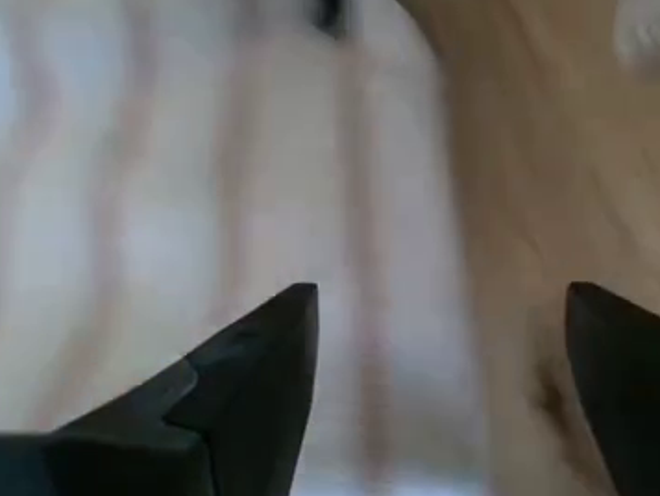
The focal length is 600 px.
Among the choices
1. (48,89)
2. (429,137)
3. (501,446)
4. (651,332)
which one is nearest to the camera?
(651,332)

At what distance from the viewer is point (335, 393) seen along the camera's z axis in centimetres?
13.6

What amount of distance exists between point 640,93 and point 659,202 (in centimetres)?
3.5

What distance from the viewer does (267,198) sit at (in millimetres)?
165

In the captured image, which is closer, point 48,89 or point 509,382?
point 509,382

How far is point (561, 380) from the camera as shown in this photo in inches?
5.01

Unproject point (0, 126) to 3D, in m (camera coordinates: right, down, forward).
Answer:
(-0.106, -0.040, 0.203)

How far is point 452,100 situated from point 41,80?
136 mm

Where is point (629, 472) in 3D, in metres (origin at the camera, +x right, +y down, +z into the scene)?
(0.043, 0.032, 0.084)

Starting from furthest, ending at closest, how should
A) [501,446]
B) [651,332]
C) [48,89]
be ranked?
[48,89] > [501,446] > [651,332]

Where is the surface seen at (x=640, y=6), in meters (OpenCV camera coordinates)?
(0.092, -0.071, 0.164)

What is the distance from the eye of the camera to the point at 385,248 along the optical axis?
5.85 inches

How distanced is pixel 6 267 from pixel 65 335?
32mm

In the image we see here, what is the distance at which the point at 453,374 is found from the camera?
0.431 ft

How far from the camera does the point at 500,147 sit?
0.516ft

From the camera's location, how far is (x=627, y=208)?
0.141 meters

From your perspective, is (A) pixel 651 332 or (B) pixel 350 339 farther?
(B) pixel 350 339

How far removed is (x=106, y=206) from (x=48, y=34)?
0.075 meters

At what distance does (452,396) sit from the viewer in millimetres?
130

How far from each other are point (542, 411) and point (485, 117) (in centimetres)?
8.1

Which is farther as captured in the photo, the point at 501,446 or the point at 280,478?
the point at 501,446

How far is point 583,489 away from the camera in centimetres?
11.7

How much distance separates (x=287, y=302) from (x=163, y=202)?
0.092 m
